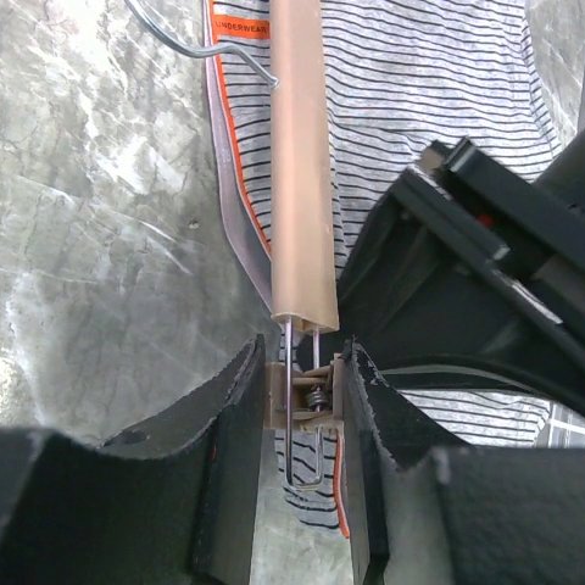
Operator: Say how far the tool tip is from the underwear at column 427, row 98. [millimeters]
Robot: 207 millimetres.
